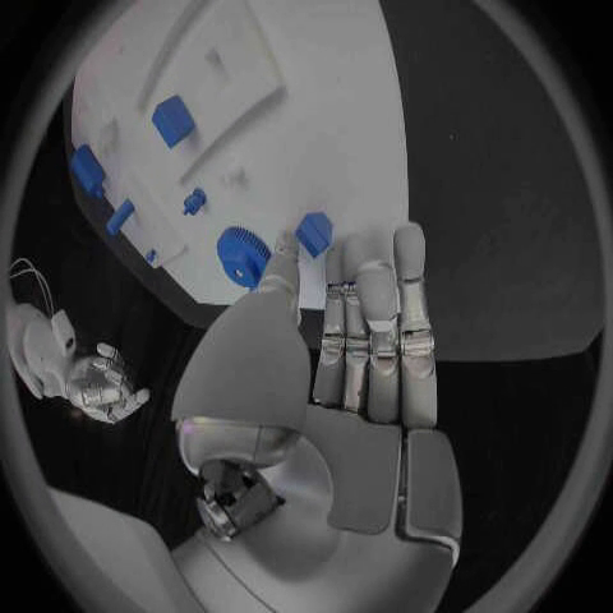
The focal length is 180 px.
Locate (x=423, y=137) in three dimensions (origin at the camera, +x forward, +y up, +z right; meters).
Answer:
(0.066, 0.074, 0.062)

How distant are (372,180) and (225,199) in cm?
11.4

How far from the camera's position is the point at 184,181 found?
0.12m

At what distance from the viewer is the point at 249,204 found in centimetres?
12.6

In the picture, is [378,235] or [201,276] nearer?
[378,235]

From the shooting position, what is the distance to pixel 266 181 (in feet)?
0.36

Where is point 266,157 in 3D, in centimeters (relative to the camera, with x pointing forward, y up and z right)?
(9.6, 7.7, -2.8)

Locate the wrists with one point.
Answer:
(65, 381)

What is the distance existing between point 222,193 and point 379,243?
5.08 inches

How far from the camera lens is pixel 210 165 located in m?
0.10

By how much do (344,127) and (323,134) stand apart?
0.01m

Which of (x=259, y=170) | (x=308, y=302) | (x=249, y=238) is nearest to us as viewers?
(x=259, y=170)

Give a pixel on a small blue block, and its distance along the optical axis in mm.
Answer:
(314,231), 116 mm

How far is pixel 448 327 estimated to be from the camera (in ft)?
0.59

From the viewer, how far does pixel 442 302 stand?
156 mm

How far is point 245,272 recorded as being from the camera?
0.513 feet

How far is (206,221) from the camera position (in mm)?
149

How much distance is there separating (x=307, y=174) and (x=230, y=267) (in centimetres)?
10.6

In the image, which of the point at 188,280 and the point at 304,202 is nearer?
the point at 304,202
